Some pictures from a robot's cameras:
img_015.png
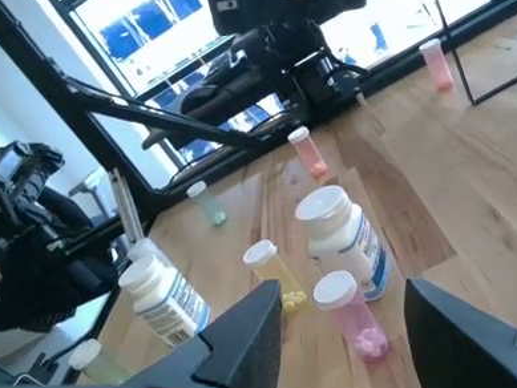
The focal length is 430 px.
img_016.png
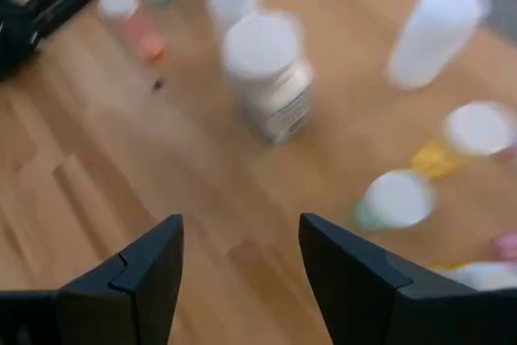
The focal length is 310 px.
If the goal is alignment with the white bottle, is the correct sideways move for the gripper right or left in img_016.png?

right

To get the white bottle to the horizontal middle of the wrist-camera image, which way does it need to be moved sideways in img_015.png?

left

